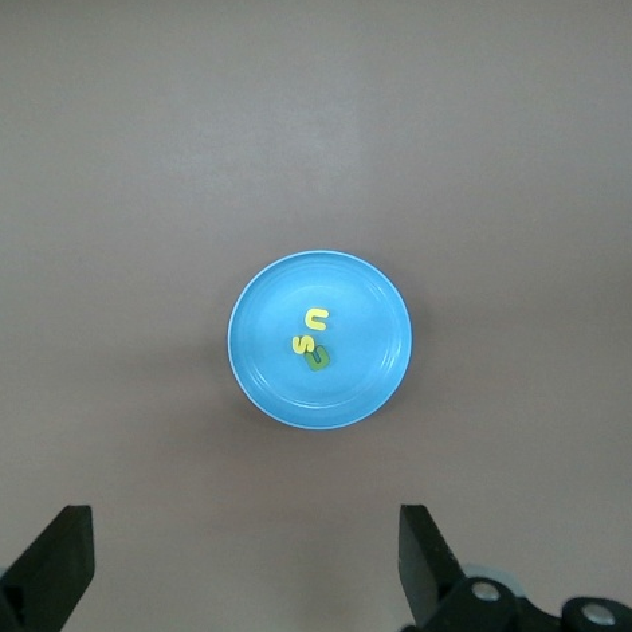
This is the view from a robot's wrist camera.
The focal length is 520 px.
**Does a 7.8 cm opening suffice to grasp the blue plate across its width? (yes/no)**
no

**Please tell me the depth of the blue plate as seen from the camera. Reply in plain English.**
Along the camera's viewing axis, the blue plate is 58.3 cm out.

